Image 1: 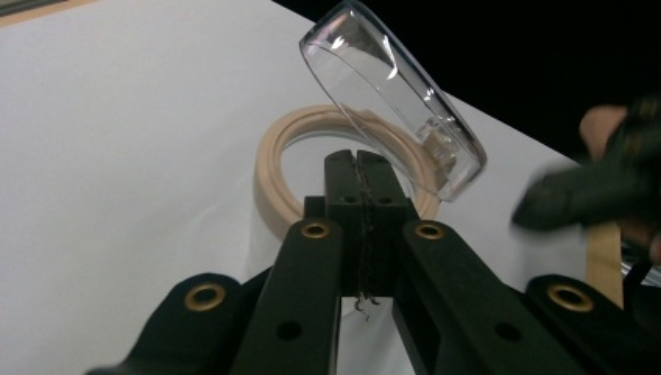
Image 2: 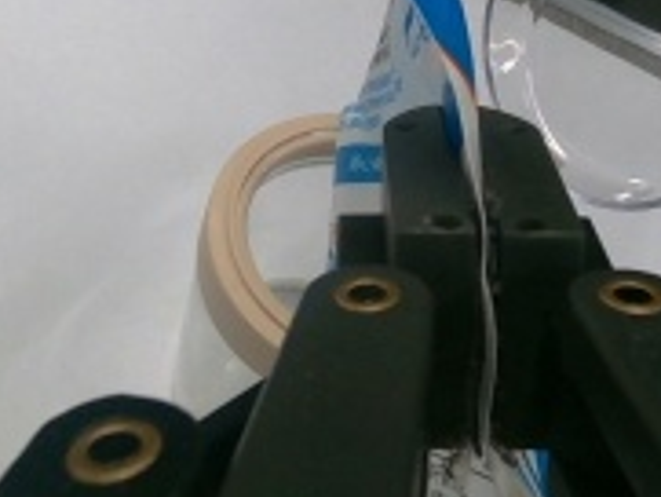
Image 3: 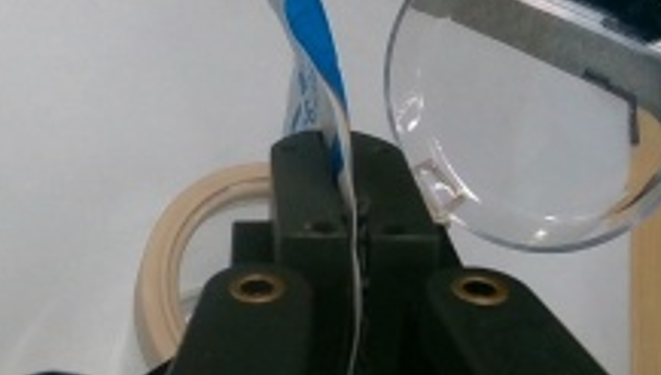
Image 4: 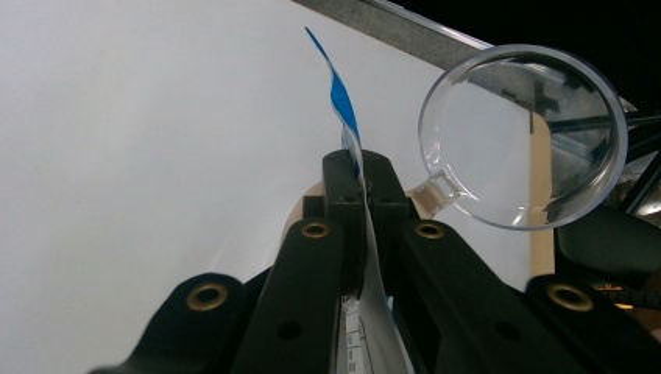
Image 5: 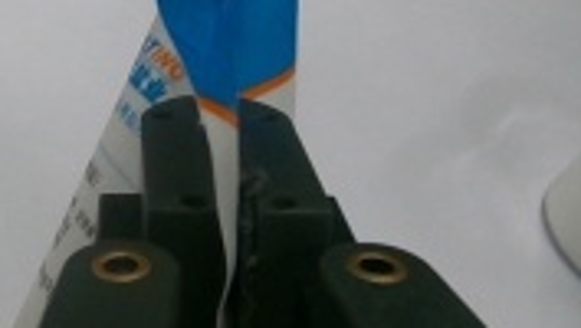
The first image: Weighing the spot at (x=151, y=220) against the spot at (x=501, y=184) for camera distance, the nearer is the spot at (x=151, y=220).
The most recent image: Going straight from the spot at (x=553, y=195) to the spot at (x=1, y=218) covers 0.23 m.
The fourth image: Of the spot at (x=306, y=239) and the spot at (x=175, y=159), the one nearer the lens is the spot at (x=306, y=239).
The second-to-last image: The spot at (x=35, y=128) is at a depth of 0.23 m.
